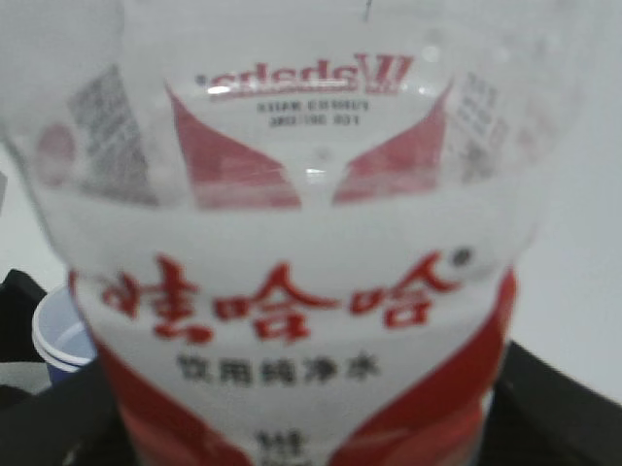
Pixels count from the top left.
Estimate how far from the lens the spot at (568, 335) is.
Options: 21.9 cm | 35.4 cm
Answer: 35.4 cm
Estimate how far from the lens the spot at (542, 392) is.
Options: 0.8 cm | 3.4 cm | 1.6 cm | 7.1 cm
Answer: 7.1 cm
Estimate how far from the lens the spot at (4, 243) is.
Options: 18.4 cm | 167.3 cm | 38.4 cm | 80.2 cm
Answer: 38.4 cm
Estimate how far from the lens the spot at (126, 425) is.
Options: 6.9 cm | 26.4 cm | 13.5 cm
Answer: 6.9 cm
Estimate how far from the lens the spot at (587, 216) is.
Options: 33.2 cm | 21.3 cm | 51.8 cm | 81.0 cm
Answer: 33.2 cm
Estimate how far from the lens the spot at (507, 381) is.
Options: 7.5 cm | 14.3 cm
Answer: 7.5 cm
